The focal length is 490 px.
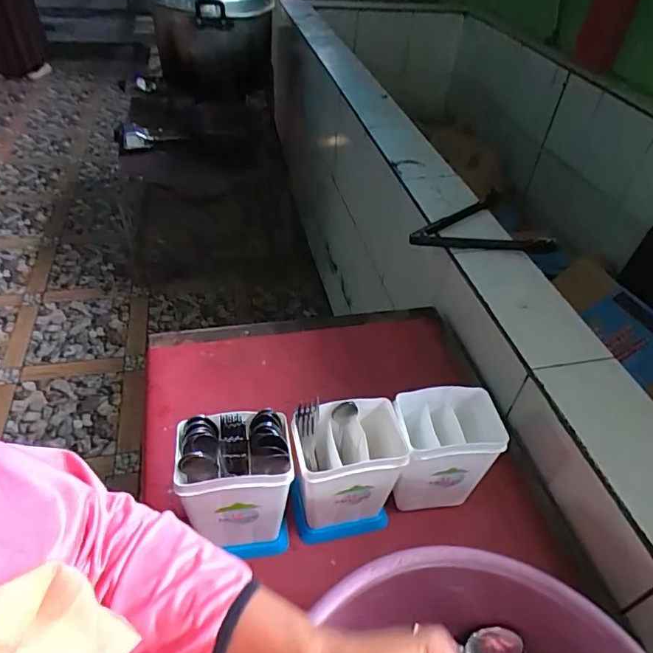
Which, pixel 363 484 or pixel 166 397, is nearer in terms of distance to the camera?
pixel 363 484

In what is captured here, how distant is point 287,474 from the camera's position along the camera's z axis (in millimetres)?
518

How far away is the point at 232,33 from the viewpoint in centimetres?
166.5

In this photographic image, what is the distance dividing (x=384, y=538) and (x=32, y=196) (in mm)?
2292

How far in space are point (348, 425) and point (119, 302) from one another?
1.509 meters

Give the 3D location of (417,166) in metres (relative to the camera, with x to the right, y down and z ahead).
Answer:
(0.226, -0.394, 1.209)

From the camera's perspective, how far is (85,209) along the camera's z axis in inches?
86.69

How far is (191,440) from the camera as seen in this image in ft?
1.723

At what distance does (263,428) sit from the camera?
537 mm

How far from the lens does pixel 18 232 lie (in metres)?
2.081

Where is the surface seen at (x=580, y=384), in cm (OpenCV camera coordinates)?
(38.4, 8.8, 74.3)

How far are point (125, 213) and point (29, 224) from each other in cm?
39.5

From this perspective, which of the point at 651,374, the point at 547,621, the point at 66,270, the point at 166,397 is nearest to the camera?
the point at 547,621

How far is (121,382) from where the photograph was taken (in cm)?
161.3

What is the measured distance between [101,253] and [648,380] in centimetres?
199.7

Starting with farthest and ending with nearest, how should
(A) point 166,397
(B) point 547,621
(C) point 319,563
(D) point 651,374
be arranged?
(D) point 651,374
(A) point 166,397
(C) point 319,563
(B) point 547,621

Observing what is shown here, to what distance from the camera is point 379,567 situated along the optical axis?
49.9 cm

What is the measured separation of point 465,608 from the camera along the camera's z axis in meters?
0.532

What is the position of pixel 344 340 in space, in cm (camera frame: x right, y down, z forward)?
(3.3, 2.6, 91.3)

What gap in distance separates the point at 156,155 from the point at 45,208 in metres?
0.675

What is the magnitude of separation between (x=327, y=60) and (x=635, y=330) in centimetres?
150.5

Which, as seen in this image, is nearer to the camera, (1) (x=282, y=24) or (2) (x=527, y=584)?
(2) (x=527, y=584)

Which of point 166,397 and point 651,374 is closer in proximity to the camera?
point 166,397
